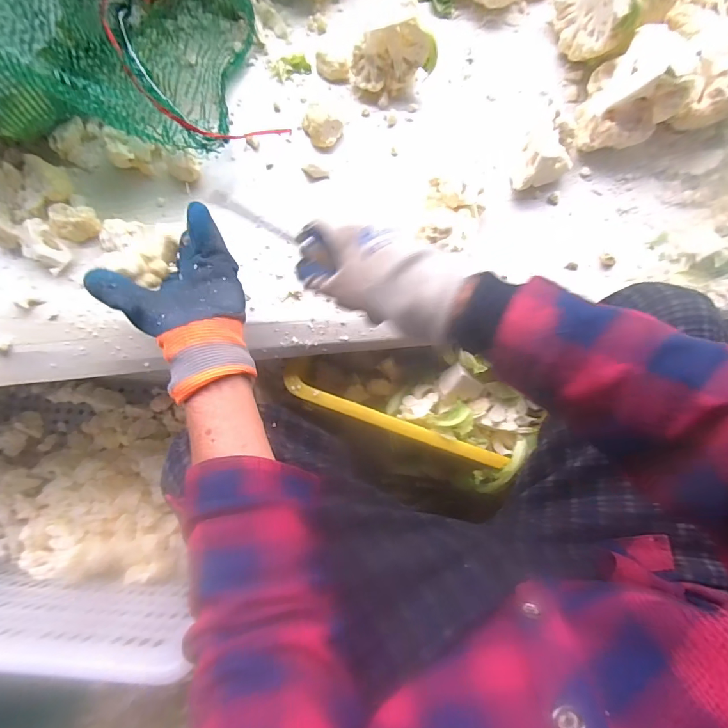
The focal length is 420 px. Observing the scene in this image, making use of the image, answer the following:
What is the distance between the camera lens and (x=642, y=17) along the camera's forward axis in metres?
0.457

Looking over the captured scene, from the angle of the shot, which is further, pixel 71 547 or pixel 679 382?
pixel 71 547

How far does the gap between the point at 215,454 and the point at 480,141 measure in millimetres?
456

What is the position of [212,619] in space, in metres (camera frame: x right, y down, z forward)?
(-0.102, 0.171, 0.279)

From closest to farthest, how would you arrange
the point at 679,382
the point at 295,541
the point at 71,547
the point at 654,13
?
the point at 679,382, the point at 295,541, the point at 654,13, the point at 71,547

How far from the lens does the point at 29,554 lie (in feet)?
2.335

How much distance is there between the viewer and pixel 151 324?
0.353 meters

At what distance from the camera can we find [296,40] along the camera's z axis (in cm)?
52.9

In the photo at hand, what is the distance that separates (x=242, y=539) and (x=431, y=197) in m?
0.388

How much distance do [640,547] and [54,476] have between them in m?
0.897

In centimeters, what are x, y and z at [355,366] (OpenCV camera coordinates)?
(-1.4, 0.5, 66.2)

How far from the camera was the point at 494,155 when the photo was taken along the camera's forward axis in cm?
49.8

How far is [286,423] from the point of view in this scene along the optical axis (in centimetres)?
43.0

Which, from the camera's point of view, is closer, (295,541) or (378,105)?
(295,541)

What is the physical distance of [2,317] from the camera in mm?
478

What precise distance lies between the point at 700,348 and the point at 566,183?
36.0cm

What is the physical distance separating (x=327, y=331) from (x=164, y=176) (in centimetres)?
26.8

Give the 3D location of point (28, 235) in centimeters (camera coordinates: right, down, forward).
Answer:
(-36.7, -14.1, 45.6)

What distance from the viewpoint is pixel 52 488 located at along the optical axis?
74.1cm

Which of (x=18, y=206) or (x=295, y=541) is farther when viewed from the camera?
(x=18, y=206)

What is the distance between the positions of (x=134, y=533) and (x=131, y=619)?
0.627 feet

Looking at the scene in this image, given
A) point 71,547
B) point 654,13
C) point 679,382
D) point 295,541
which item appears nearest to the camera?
point 679,382

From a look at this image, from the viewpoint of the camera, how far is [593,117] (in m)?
0.485
